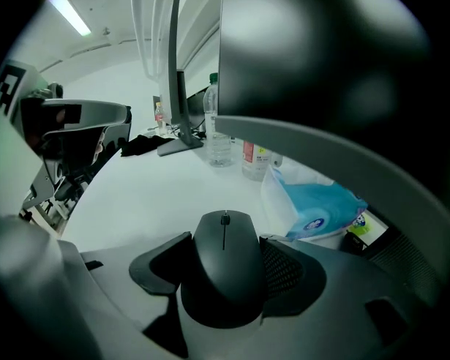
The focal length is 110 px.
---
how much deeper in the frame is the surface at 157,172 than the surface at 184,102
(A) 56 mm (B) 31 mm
A
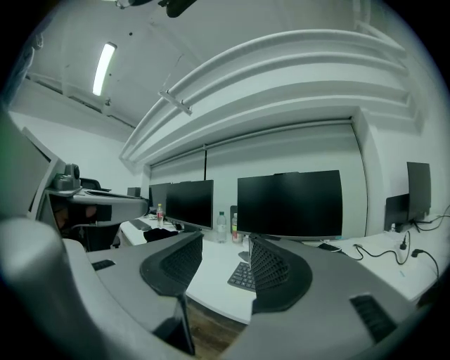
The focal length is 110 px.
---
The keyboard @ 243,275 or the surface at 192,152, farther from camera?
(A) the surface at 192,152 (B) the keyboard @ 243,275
A
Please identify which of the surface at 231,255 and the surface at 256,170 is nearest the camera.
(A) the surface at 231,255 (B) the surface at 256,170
A
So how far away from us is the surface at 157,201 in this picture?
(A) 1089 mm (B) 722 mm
A
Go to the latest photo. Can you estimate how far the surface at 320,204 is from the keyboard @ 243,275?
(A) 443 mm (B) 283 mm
A
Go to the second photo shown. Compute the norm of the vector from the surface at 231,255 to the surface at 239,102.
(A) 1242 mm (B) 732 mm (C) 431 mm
A
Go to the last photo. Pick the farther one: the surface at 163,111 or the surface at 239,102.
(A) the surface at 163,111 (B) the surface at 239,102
A
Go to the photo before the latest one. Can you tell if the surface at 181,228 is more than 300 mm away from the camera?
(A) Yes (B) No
B
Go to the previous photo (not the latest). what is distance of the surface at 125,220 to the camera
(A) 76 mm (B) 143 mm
B
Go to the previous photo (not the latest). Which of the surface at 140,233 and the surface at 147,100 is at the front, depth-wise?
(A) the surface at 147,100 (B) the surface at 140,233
B
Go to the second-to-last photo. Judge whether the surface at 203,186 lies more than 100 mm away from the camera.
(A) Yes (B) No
A
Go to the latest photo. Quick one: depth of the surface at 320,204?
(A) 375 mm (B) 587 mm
A
